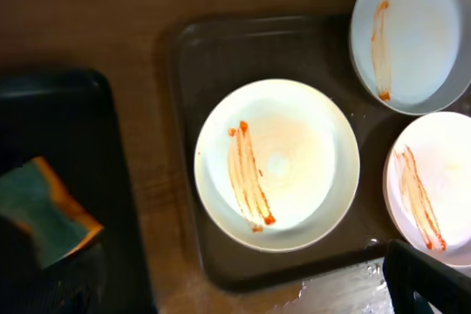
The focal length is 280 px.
- Would the robot find the wiped plate at pixel (277, 164) narrow enough for its fingers, which open to 40 cm?
Options: Yes | No
- Yes
- i want the brown tray at pixel (229, 52) where the wiped plate at pixel (277, 164) is. how far left/right, up/down and forward/back in camera terms?
Options: 5.5 cm to the right; 12.8 cm down; 0.6 cm forward | 5.5 cm to the left; 12.8 cm down; 0.6 cm forward | 5.5 cm to the left; 12.8 cm up; 0.6 cm forward | 5.5 cm to the right; 12.8 cm up; 0.6 cm forward
- 5.5 cm to the right; 12.8 cm down; 0.6 cm forward
